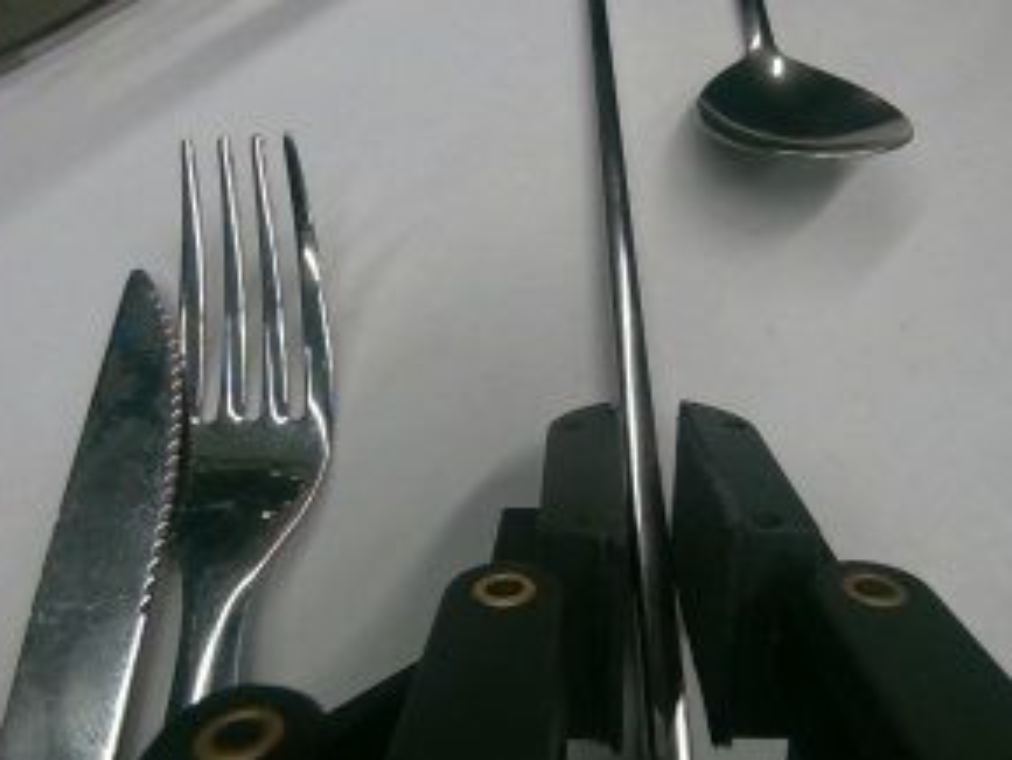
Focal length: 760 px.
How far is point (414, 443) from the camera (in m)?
0.118
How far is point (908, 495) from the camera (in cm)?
11.9
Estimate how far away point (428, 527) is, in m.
0.112
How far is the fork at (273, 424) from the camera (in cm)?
10.9
